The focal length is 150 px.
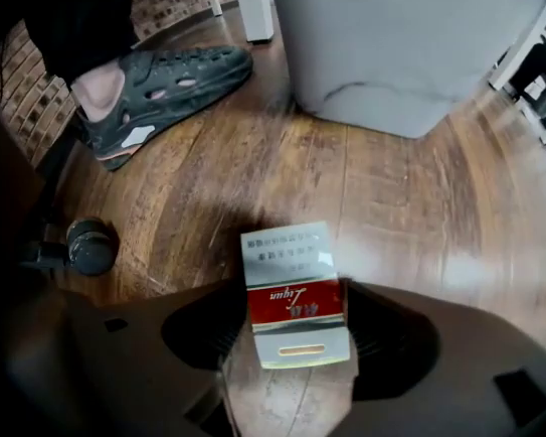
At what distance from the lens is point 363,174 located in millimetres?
106

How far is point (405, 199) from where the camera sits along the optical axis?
0.307 ft

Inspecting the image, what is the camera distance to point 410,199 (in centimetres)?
9.3

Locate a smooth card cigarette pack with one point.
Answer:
(294, 291)

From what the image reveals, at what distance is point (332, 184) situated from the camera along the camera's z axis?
0.107 m

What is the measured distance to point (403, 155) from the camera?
105mm

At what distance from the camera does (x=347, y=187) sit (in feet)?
0.343

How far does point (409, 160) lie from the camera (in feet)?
0.337
